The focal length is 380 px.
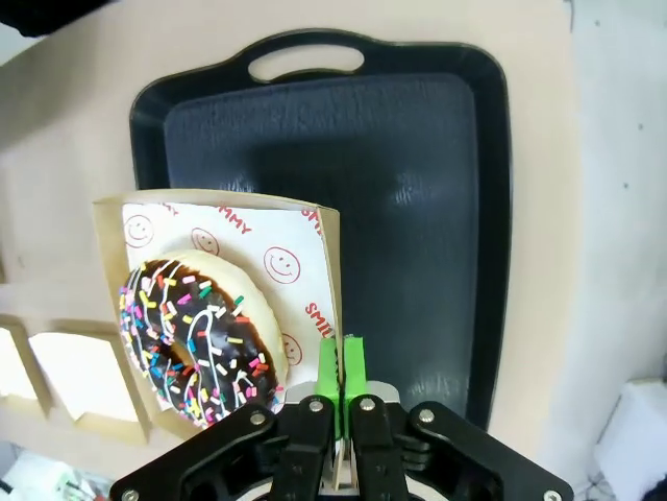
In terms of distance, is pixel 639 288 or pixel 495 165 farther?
pixel 639 288

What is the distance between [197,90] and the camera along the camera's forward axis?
10.31 inches

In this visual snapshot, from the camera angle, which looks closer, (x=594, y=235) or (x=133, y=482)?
(x=133, y=482)

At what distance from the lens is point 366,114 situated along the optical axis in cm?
26.8

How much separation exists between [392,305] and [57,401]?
472 millimetres

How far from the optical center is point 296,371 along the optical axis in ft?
0.55

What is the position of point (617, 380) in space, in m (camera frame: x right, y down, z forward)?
(1.237, 0.531, 1.258)

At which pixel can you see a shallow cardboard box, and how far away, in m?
[297,251], 0.154 m

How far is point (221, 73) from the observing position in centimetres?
24.9

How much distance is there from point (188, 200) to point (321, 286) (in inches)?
2.78

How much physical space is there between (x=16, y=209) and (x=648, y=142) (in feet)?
5.22

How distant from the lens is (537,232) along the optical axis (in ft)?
0.94

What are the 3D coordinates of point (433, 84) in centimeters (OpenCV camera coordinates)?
(7.4, -13.1, 25.7)

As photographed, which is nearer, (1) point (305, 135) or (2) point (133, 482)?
(2) point (133, 482)

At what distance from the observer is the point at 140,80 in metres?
0.27

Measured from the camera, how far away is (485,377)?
12.21 inches

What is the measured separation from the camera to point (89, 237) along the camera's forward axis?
320 millimetres

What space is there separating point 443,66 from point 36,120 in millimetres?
392
